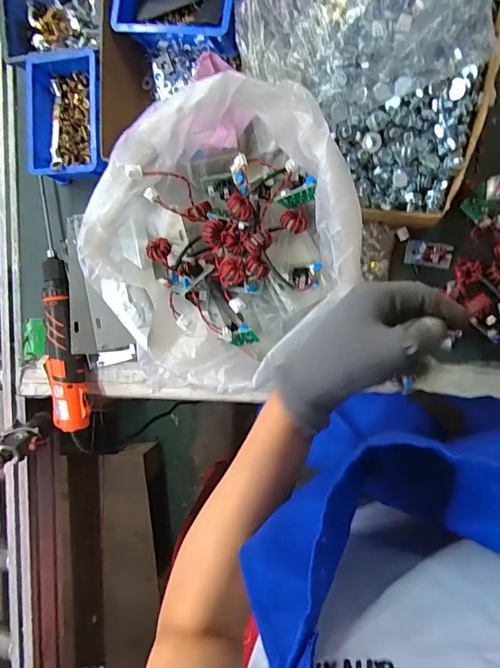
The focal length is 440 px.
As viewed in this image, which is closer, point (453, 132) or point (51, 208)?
point (453, 132)

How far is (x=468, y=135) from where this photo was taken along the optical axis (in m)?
0.45

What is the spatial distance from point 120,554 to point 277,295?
116.1cm

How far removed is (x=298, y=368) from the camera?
11.85 inches

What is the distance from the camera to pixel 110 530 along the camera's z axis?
1.33 m

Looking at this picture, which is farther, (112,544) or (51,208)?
(112,544)

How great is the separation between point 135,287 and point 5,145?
39.2 centimetres

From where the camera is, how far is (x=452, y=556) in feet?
0.70

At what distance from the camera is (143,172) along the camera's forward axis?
413 millimetres

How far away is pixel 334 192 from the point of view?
39.0 cm

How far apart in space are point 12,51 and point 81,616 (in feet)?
4.81

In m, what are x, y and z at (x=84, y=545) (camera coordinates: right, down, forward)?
(-0.504, 0.642, 1.330)

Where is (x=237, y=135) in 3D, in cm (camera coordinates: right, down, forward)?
(-1.3, -21.5, 47.6)

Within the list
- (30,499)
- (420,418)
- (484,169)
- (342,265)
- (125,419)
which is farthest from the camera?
(125,419)

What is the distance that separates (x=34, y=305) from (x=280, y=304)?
357mm

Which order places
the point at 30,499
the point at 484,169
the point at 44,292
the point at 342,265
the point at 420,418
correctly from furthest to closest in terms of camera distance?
1. the point at 30,499
2. the point at 44,292
3. the point at 484,169
4. the point at 342,265
5. the point at 420,418

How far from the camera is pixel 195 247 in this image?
517 millimetres

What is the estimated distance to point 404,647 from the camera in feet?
0.59

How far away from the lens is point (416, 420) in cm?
37.9

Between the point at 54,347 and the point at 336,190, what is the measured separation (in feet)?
1.35

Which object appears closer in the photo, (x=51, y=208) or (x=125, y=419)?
(x=51, y=208)

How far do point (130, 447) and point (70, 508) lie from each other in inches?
10.33

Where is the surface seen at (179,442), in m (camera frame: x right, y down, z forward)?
(-0.227, 0.347, 1.404)
